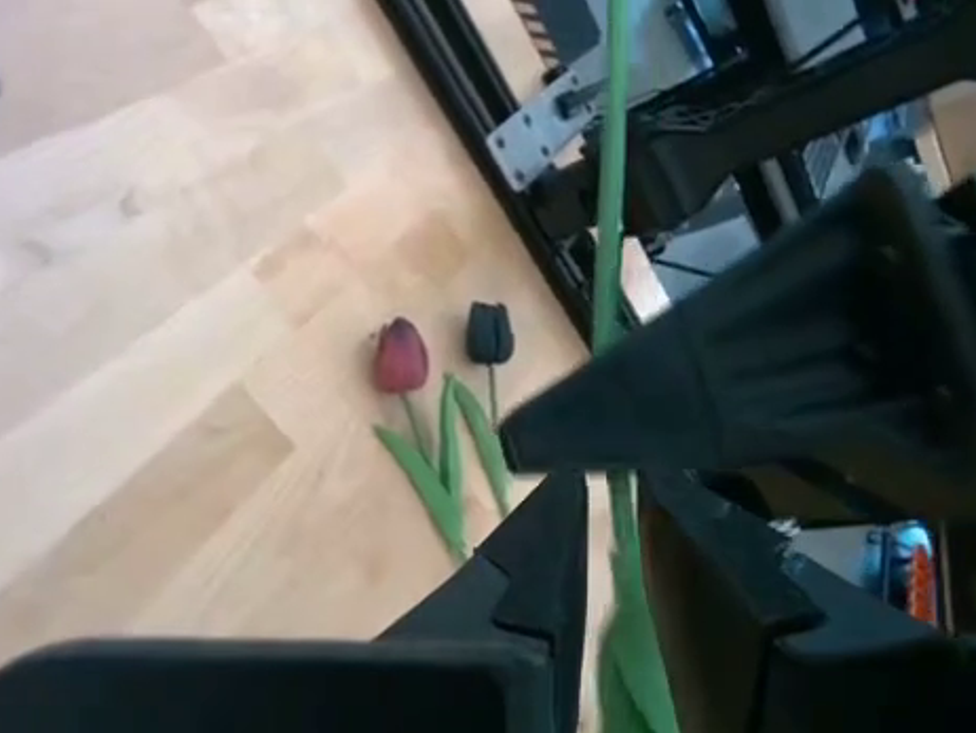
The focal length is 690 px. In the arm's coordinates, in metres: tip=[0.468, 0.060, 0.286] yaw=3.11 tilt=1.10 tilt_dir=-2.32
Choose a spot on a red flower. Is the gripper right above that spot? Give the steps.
Red flower: at (400, 355)
Going straight down, the gripper lands at: (10, 597)
Gap right in the image ≈ 0.159 m
Gap up in the image ≈ 0.154 m
Image right, in the arm's axes = (cos(yaw), sin(yaw)) = (cos(3.11), sin(3.11)) = (-1.000, 0.032)
Image up, in the arm's axes = (-sin(yaw), cos(yaw)) = (-0.032, -1.000)
Move = gap right × image right + gap up × image up = 0.159 × (-1.000, 0.032) + 0.154 × (-0.032, -1.000) = (-0.164, -0.149) m
New position = tip + move = (0.468, 0.060) + (-0.164, -0.149) = (0.304, -0.089) m
Distance to move = √((-0.164)² + (-0.149)²) = 0.222 m
Lined up (within 0.02 m)? 0.222 ≥ 0.02, so no
